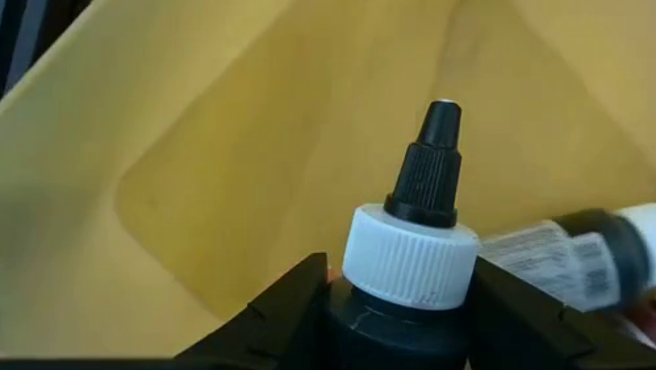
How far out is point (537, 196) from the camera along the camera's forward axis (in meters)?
0.161

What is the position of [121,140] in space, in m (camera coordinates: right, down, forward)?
(-0.078, -0.017, 0.167)

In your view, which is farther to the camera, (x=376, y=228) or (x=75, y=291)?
(x=75, y=291)

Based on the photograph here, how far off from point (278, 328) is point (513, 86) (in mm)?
134

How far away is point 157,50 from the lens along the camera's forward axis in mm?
161

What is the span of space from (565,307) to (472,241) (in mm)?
20

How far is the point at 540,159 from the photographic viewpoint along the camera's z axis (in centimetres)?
15.9

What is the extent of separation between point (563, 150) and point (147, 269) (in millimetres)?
171

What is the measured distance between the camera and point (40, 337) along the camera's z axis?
0.184 metres

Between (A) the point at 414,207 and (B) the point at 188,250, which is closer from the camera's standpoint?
(A) the point at 414,207

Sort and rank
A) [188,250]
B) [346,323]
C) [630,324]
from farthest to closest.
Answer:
[188,250] > [630,324] > [346,323]

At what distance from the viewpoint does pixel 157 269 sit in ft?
0.579

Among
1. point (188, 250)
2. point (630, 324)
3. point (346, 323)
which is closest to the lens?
point (346, 323)

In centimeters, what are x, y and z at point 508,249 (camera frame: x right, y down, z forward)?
(6.0, 2.1, 13.7)

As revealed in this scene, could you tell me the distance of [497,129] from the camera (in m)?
0.159

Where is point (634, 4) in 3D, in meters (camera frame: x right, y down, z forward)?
(0.114, -0.067, 0.150)

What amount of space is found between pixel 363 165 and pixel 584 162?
86 millimetres

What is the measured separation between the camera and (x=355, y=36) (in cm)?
16.0

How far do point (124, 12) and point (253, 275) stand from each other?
0.107 m

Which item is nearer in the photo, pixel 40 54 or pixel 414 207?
pixel 414 207

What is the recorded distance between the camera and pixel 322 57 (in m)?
0.161

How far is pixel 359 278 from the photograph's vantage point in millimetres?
84

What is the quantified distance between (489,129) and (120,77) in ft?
0.453
